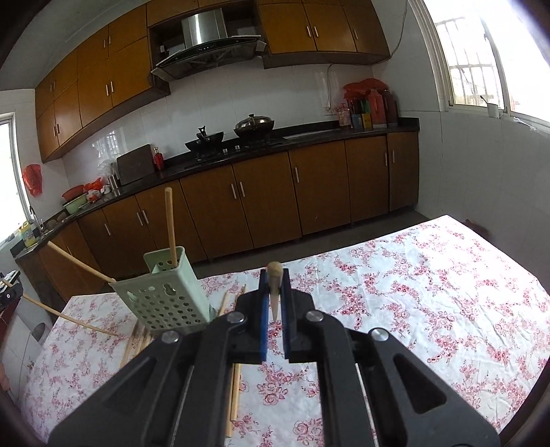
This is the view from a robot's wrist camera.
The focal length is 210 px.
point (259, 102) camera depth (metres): 1.6
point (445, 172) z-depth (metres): 1.2
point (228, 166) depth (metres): 1.3
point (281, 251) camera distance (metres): 1.6
